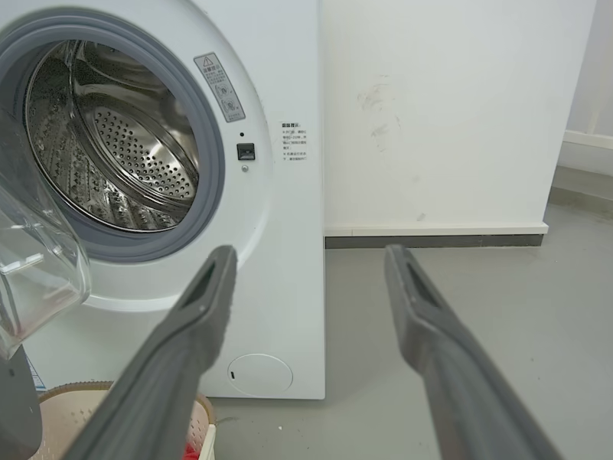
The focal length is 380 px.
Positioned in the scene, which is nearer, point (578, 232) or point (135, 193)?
point (135, 193)

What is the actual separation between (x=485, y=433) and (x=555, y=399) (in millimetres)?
814

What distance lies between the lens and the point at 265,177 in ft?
1.650

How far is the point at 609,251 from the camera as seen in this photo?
1125 millimetres

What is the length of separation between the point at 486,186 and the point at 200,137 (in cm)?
88.8

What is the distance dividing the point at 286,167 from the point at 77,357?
20.54 inches

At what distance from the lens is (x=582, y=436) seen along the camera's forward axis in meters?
0.622

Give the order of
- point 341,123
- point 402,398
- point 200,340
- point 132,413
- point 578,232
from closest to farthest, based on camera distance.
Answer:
point 132,413 → point 200,340 → point 402,398 → point 341,123 → point 578,232

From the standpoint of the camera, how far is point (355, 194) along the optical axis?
111.7 cm

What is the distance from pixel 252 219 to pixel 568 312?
0.829 metres

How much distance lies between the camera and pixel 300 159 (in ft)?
1.550

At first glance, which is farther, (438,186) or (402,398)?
(438,186)

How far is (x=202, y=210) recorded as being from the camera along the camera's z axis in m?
0.533

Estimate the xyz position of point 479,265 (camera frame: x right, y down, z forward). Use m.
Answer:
(0.497, 0.103, 1.088)

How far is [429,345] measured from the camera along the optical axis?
83 millimetres

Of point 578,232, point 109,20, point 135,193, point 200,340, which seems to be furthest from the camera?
point 578,232

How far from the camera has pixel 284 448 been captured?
0.633 meters

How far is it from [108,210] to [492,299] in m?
0.938

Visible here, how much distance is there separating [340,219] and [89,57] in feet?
2.466

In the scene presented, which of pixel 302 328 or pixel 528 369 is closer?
pixel 302 328

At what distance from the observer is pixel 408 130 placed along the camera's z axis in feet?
3.370

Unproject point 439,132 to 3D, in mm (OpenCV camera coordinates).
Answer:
(359, -266, 1026)

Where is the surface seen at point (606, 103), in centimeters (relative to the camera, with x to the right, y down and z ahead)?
(109.4, -46.2, 136.2)
